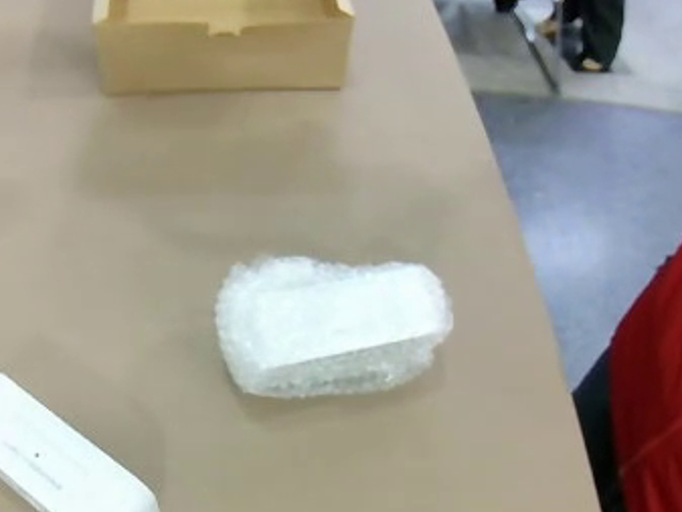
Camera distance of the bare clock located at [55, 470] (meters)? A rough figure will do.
The bare clock located at [55, 470] is at a depth of 0.42 meters.

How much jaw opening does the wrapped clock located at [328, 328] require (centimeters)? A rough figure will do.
The estimated width of the wrapped clock located at [328, 328] is 9 centimeters.

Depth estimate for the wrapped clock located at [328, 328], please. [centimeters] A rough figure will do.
From the viewpoint of this photo, the wrapped clock located at [328, 328] is 46 centimeters away.

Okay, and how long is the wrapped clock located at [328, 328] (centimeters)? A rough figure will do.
The actual length of the wrapped clock located at [328, 328] is close to 16 centimeters.

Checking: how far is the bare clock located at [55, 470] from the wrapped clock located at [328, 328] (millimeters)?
From the bare clock located at [55, 470] to the wrapped clock located at [328, 328] it is 189 millimeters.

